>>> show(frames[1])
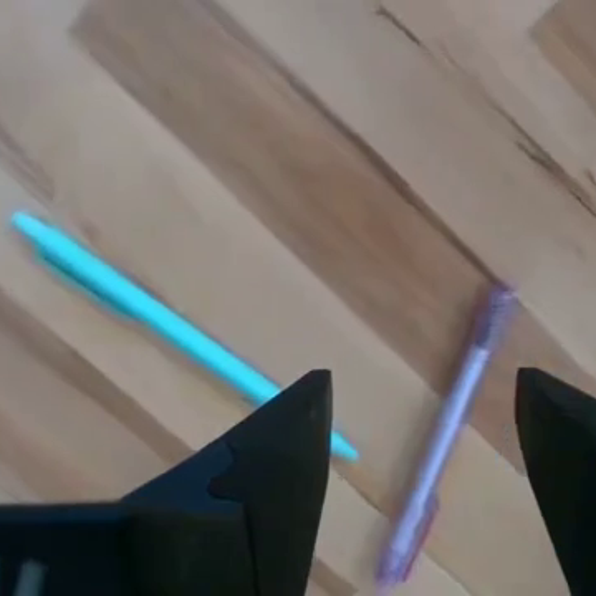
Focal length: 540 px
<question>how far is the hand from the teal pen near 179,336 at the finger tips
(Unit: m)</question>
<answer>0.117 m</answer>
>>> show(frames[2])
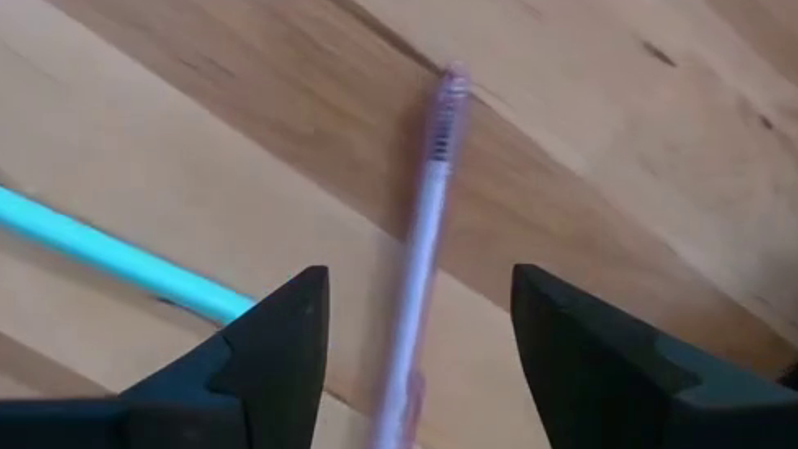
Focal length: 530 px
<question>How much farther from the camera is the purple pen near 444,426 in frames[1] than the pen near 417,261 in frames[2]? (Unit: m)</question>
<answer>0.048 m</answer>
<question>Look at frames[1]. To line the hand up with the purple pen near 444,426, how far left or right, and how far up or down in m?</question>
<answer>right 0.014 m; down 0.058 m</answer>
